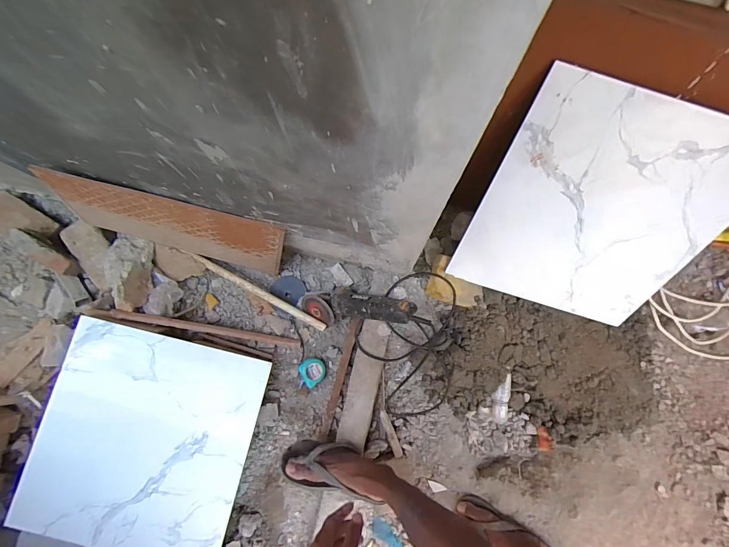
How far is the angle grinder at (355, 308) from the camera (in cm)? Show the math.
Endpoints: (299, 308), (415, 304)
Real size: about 28.2 cm
Apparent size = sqrt((415 - 299)^2 + (308 - 304)^2) = 116 px
Focal length: about 360 px
Distance = focal length * real size / apparent size = 360 * 28.2 / 116 = 87.5 cm
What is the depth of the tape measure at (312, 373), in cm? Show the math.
Endpoints: (311, 357), (311, 389)
Real size: about 8.6 cm
Apparent size = 389 - 357 = 32 px
Distance = focal length * real size / apparent size = 360 * 8.6 / 32 = 96.8 cm
